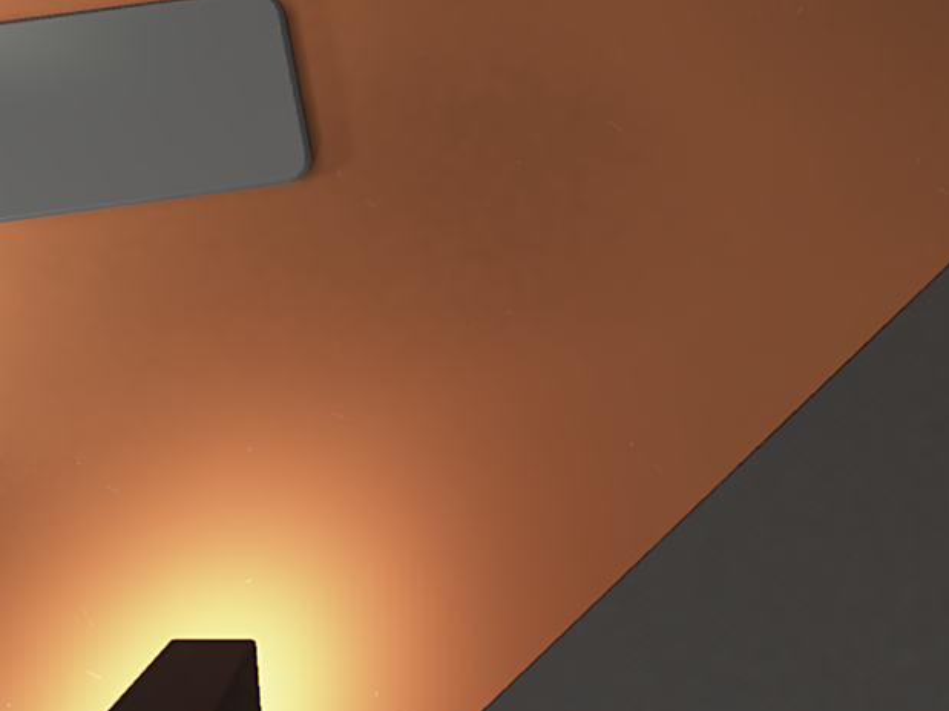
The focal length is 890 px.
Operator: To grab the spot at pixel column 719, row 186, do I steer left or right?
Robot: Right
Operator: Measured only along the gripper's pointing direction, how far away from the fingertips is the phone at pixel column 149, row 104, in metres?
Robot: 0.262 metres
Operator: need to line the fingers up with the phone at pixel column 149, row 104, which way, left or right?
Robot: Left
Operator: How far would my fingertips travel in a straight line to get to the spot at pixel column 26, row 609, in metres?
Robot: 0.381 metres
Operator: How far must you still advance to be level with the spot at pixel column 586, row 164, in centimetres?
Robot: 27.5 centimetres
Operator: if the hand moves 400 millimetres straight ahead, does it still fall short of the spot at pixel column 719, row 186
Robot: Nope
